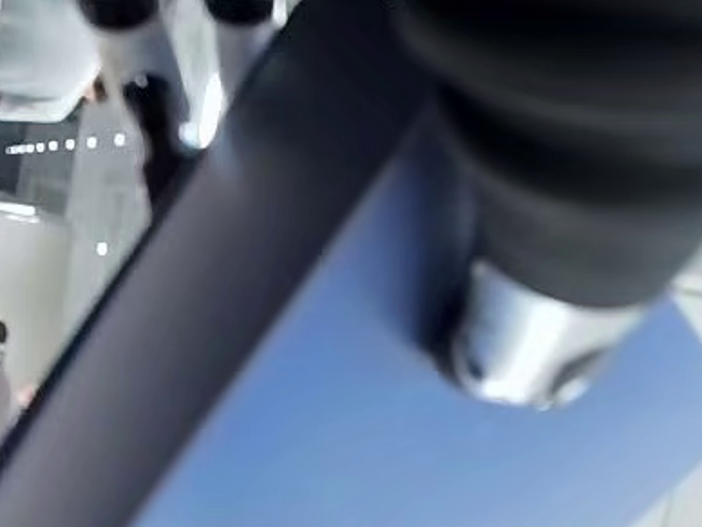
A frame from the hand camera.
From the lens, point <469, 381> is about 8.8 cm away.
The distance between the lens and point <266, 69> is 9.9 cm.
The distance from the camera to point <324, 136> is 8.4 cm.
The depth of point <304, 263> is 7.7 cm.
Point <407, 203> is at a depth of 7.6 cm.
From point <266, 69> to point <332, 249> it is 4.4 cm.
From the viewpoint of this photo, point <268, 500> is 9.1 cm away.
